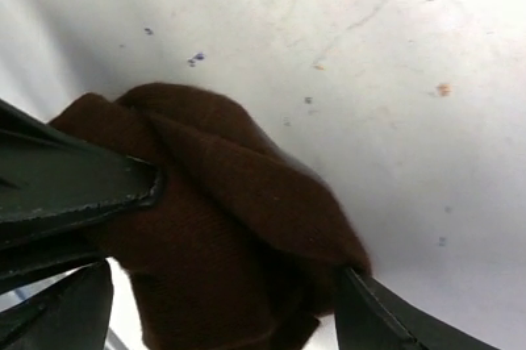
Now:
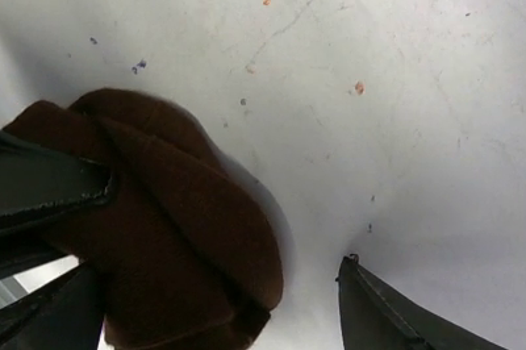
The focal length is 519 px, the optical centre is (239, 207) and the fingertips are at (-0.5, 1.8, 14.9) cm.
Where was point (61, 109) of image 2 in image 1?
[108, 103]
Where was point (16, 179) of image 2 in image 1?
[61, 179]
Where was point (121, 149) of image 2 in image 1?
[172, 147]
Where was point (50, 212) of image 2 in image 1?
[94, 213]
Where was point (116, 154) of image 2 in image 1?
[166, 152]
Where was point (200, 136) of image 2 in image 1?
[258, 135]
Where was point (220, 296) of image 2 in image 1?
[262, 308]
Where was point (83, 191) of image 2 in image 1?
[128, 192]
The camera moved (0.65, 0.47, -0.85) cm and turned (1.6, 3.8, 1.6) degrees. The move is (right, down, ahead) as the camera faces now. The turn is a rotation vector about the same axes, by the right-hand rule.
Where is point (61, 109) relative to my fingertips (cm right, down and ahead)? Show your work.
Same point in image 1: (108, 103)
Lens distortion: small
Without the rotation = (108, 103) rotated by (-1.6, -3.8, -1.6) degrees = (69, 120)
Shift in y = 120 - 109 = 11 px
Pixels from centre = 120 - 207 = -87 px
Depth = (focal length · move down - pixels from centre · move ahead) / shift = (519 · 0.47 - (-87) · (-0.85)) / 11 = (243.93 - 73.95) / 11 = 169.98 / 11 = 15.5 cm
Right of the camera = (x - centre x) · depth / focal length = (61 - 239) · 15.5 / 519 = -5.3 cm
Down from the camera = (y - centre y) · depth / focal length = (109 - 207) · 15.5 / 519 = -2.9 cm
Offset = (right, down, depth) - fingertips = (-5.3, -2.9, 15.5) - (-0.5, 1.8, 14.9) = (-4.8, -4.7, 0.6) cm
Between the fingers? no
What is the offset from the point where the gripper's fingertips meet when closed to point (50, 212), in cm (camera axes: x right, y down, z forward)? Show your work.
Same point in image 1: (94, 213)
Lens distortion: small
Without the rotation = (94, 213) rotated by (-1.6, -3.8, -1.6) degrees = (56, 232)
Shift in y = 232 - 212 = 20 px
Pixels from centre = 232 - 207 = 25 px
Depth = (focal length · move down - pixels from centre · move ahead) / shift = (519 · 0.47 - 25 · (-0.85)) / 20 = (243.93 - (-21.25)) / 20 = 265.18 / 20 = 13.3 cm
Right of the camera = (x - centre x) · depth / focal length = (50 - 239) · 13.3 / 519 = -4.8 cm
Down from the camera = (y - centre y) · depth / focal length = (212 - 207) · 13.3 / 519 = 0.1 cm
Offset = (right, down, depth) - fingertips = (-4.8, 0.1, 13.3) - (-0.5, 1.8, 14.9) = (-4.3, -1.7, -1.6) cm
Between the fingers? no
